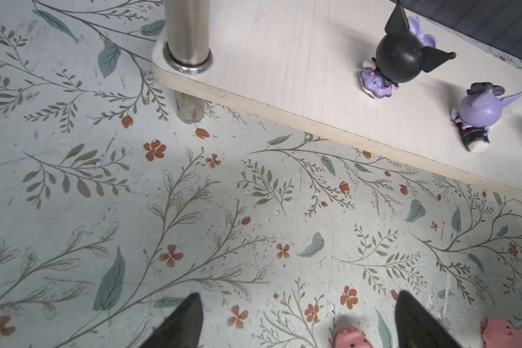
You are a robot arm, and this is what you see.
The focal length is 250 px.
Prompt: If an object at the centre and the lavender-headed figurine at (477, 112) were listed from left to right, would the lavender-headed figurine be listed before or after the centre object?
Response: after

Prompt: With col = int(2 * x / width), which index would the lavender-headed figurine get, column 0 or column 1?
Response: column 1

